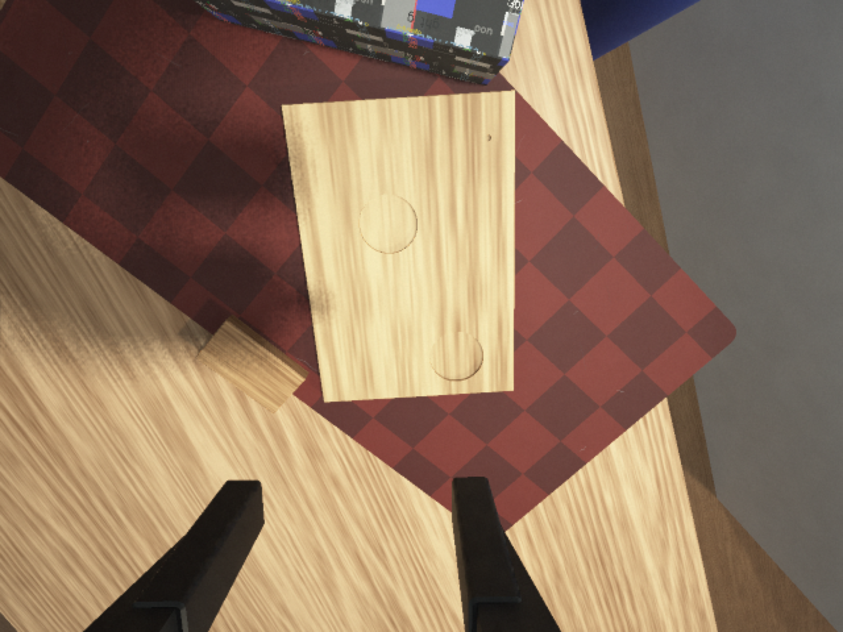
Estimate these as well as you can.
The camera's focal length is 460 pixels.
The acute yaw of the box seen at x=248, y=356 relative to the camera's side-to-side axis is 42 degrees.
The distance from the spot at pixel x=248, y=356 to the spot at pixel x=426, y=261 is 0.154 m.
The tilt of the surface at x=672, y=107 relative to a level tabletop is 90 degrees.
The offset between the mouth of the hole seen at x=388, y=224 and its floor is 0.004 m.
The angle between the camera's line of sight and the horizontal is 71 degrees.
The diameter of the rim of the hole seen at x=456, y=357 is 0.042 m.
